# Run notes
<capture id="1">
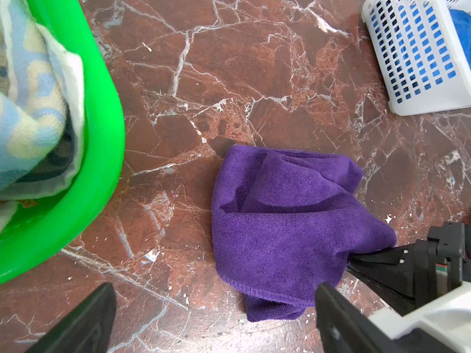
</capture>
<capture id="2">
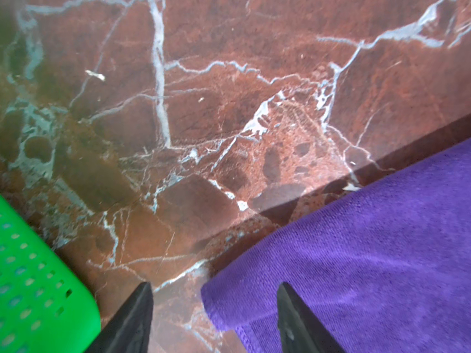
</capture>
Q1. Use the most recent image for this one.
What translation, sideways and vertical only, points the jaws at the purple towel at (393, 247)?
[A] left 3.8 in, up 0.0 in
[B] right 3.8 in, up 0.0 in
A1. [B]

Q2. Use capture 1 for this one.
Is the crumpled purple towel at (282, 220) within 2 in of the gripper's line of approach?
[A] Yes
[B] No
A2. [B]

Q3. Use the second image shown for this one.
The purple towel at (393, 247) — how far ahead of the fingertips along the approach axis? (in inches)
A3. 1.0 in

